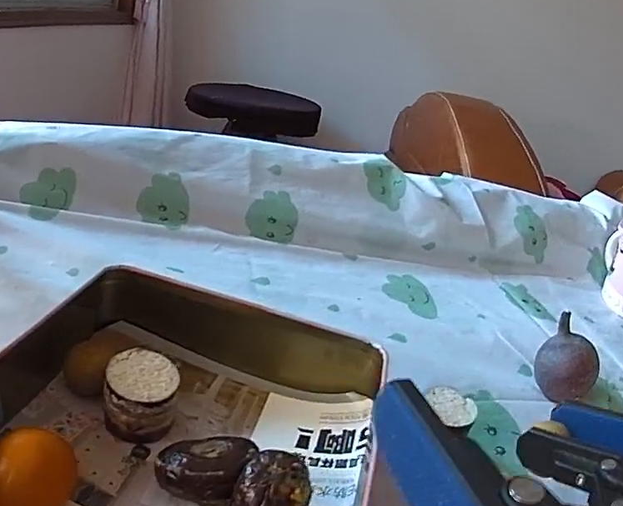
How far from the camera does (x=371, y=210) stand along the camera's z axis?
18.38 inches

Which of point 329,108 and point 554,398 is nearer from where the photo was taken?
point 554,398

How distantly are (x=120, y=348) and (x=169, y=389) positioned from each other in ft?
0.207

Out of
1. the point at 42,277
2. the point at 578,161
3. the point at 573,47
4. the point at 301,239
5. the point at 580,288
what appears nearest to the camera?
the point at 42,277

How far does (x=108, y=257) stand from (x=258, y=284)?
10.7cm

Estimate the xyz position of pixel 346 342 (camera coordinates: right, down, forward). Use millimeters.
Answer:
(18, 43, 245)

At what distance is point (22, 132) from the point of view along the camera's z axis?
0.389m

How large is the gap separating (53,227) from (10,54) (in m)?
1.380

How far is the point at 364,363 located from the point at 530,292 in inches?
11.35

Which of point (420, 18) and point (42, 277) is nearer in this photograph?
point (42, 277)

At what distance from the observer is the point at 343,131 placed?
2.560 m

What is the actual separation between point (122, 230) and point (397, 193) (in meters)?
0.258

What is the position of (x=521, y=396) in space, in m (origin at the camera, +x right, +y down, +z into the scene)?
(0.142, 0.091, 0.307)

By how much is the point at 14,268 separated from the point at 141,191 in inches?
5.37

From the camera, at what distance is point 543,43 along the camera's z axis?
229.5cm

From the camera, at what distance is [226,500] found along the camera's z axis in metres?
0.175

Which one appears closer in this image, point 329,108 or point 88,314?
point 88,314

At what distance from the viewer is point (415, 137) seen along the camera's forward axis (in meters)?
1.898

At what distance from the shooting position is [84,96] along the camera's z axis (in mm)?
1870

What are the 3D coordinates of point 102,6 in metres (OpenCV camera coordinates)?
(-0.867, -1.100, 1.916)

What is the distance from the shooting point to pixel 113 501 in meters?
0.174

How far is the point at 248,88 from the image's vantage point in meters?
2.310

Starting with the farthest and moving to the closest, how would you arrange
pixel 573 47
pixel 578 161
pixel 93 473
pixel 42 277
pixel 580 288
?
pixel 578 161
pixel 573 47
pixel 580 288
pixel 42 277
pixel 93 473
